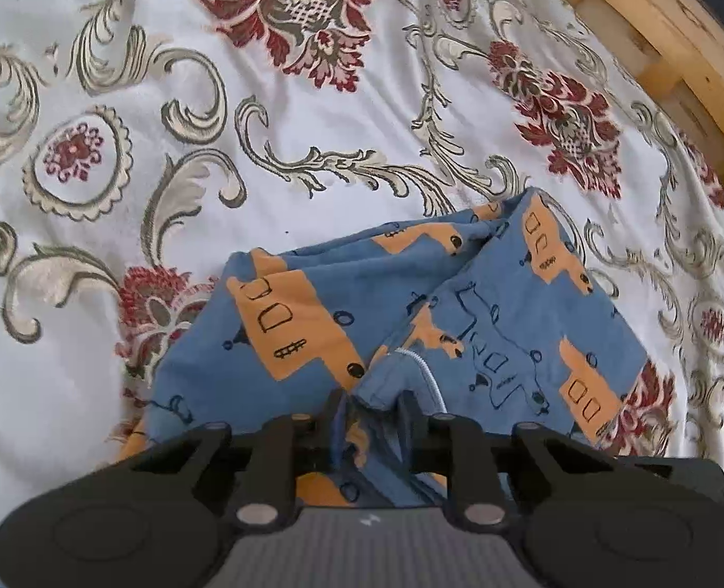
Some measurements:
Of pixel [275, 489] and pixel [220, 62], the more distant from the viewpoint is pixel [220, 62].
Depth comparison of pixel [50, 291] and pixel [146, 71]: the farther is pixel [146, 71].
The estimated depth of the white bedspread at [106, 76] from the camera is 7.2 in.
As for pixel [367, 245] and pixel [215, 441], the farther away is pixel [367, 245].
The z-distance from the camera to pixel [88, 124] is 6.3 in.
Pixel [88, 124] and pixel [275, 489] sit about 8.4 in from each other.
